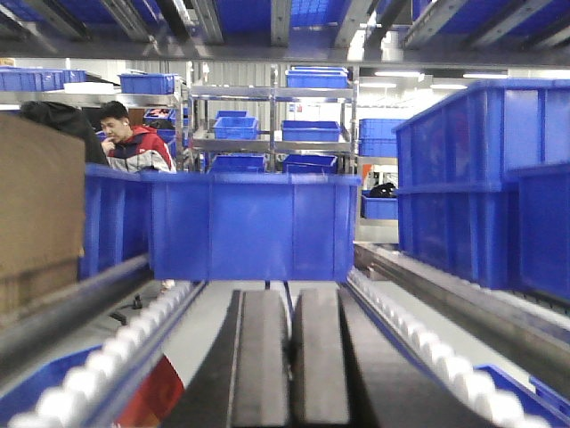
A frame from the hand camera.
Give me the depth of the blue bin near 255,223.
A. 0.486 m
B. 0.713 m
B
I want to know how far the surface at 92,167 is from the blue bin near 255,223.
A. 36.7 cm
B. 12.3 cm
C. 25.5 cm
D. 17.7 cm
C
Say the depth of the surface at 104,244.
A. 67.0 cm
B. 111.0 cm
A
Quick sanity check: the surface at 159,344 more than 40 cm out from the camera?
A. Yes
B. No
A
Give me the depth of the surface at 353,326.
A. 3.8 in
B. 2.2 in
A
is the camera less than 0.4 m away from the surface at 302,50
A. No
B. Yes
A
